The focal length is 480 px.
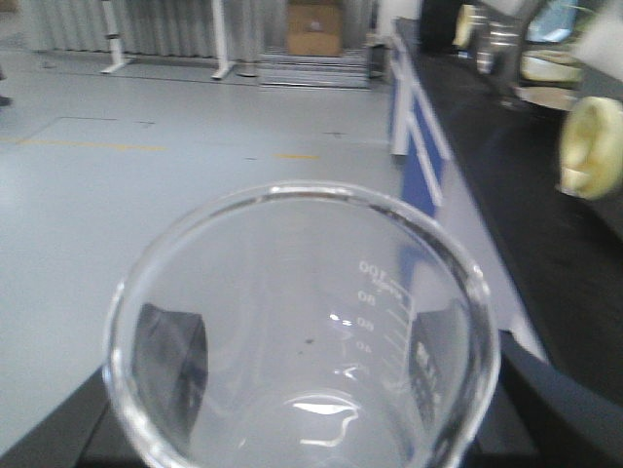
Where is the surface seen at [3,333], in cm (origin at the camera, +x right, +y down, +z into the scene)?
(-102.3, 38.4, 161.0)

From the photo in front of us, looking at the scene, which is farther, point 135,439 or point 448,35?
point 448,35

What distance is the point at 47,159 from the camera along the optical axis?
282.9cm

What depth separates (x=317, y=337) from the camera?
12.2cm

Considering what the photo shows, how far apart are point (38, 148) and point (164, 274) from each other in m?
3.31

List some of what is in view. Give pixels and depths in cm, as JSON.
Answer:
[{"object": "lab bench", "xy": [506, 186], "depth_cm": 91.5}]

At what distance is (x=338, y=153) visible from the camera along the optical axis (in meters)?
3.05

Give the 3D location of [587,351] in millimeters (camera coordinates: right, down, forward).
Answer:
(309, 149, 544)

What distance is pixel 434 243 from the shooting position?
104mm

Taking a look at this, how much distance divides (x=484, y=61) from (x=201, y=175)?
1.70m

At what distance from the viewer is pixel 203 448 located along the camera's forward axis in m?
0.10

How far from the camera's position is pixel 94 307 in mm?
1731

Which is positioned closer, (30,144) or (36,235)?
(36,235)

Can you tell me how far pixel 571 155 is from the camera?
77.1cm

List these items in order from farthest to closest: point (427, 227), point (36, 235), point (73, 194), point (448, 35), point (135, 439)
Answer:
point (73, 194) > point (36, 235) > point (448, 35) > point (427, 227) > point (135, 439)

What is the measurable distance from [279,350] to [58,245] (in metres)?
2.22

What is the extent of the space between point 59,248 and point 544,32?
1.94m

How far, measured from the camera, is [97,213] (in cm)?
230.2
